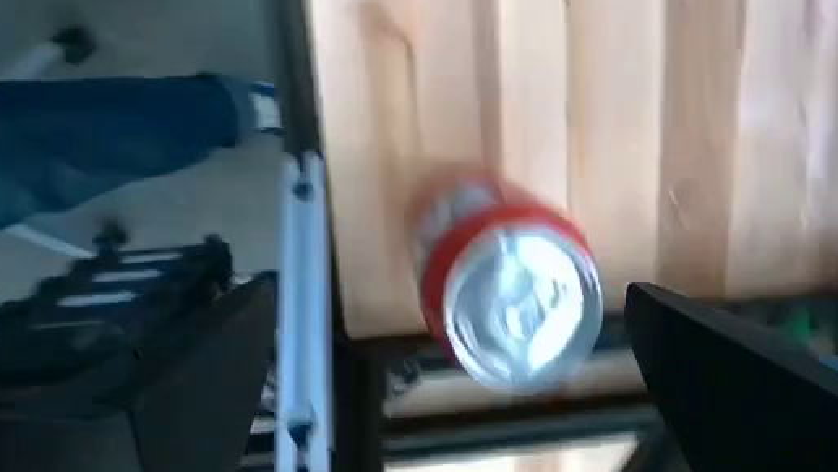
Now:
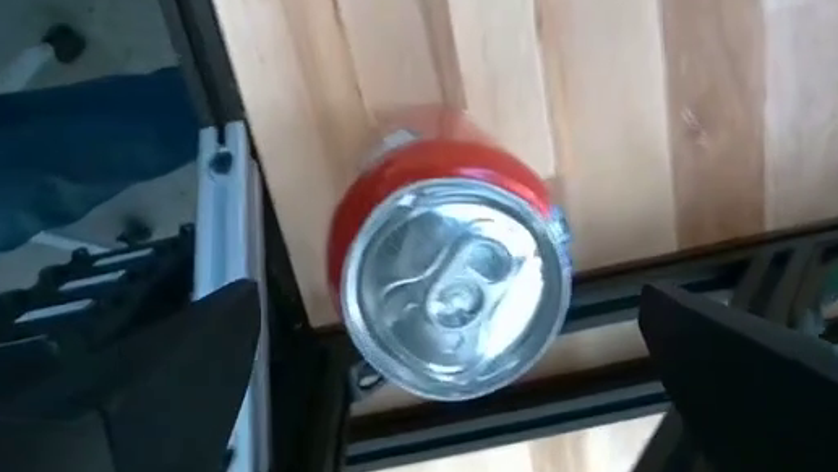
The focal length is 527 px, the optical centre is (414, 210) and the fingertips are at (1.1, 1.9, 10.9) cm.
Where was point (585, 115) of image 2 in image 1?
[595, 185]
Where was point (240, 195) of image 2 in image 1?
[319, 220]
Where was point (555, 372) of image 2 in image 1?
[550, 397]
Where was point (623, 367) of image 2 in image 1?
[600, 399]
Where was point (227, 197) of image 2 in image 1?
[309, 221]
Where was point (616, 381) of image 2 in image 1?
[595, 409]
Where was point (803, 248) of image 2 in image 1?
[753, 311]
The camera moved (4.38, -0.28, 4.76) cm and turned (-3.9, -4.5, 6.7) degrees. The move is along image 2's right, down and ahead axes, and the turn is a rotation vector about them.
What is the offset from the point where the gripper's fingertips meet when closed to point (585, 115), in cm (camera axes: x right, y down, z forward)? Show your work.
Match in image 1: (595, 185)
Lens distortion: small
With the camera's turn undone = (595, 185) rotated by (3.9, 4.5, -6.7) degrees = (638, 123)
Disparity in x = 638 - 585 = 53 px
Pixels from centre = 638 - 414 = 224 px
Depth = (focal length · move right - pixels from centre · move ahead) / disparity = (527 · 4.38 - 224 · 4.76) / 53 = (2308.26 - 1066.24) / 53 = 1242.02 / 53 = 23.4 cm
Right of the camera = (x - centre x) · depth / focal length = (585 - 414) · 23.4 / 527 = 7.6 cm
Down from the camera = (y - centre y) · depth / focal length = (115 - 210) · 23.4 / 527 = -4.2 cm
Offset = (right, down, depth) - fingertips = (7.6, -4.2, 23.4) - (1.1, 1.9, 10.9) = (6.5, -6.1, 12.5) cm
Is that point where the fingertips would close? no
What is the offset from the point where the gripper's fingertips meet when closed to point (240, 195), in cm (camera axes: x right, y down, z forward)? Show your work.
Match in image 1: (319, 220)
Lens distortion: small
With the camera's turn undone = (319, 220) rotated by (3.9, 4.5, -6.7) degrees = (361, 193)
Disparity in x = 361 - 240 = 121 px
Pixels from centre = 361 - 414 = -53 px
Depth = (focal length · move right - pixels from centre · move ahead) / disparity = (527 · 4.38 - (-53) · 4.76) / 121 = (2308.26 - (-252.28)) / 121 = 2560.54 / 121 = 21.2 cm
Right of the camera = (x - centre x) · depth / focal length = (240 - 414) · 21.2 / 527 = -7.0 cm
Down from the camera = (y - centre y) · depth / focal length = (195 - 210) · 21.2 / 527 = -0.6 cm
Offset = (right, down, depth) - fingertips = (-7.0, -0.6, 21.2) - (1.1, 1.9, 10.9) = (-8.1, -2.5, 10.3) cm
Is that point where the fingertips would close? no
